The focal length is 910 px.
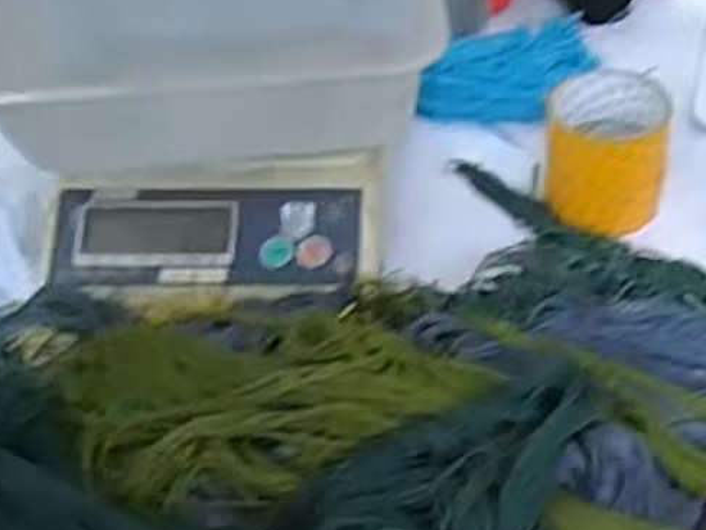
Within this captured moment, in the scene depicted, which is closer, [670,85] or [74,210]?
[74,210]

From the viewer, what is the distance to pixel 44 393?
0.473 m

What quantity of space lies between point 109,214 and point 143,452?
0.698ft

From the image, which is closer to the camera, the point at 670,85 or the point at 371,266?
the point at 371,266

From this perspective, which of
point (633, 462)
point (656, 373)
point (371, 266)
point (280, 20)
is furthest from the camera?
point (280, 20)

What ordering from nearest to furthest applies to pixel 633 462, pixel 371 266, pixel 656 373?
pixel 633 462, pixel 656 373, pixel 371 266

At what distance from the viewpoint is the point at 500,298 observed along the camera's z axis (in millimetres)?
539

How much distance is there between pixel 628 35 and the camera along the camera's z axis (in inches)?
30.94

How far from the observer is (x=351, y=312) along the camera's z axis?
0.487 meters

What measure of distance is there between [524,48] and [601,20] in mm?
135

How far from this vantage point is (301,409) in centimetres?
42.4

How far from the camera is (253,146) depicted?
58.9 cm

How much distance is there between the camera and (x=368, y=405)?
423 mm

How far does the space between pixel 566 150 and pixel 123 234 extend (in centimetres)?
28.1

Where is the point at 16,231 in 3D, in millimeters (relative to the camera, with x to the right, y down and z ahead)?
(-209, -17, 639)

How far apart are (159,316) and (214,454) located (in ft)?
0.371

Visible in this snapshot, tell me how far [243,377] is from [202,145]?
0.627 feet

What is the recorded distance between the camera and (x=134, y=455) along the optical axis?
0.426 m

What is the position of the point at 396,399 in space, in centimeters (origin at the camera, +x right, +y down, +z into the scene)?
(2.1, 6.3, 42.3)

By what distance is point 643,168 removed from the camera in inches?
22.95

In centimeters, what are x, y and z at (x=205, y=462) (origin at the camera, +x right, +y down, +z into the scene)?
(-6.5, 9.0, 42.1)

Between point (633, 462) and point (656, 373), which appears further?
point (656, 373)

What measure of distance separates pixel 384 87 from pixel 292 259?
0.120 m
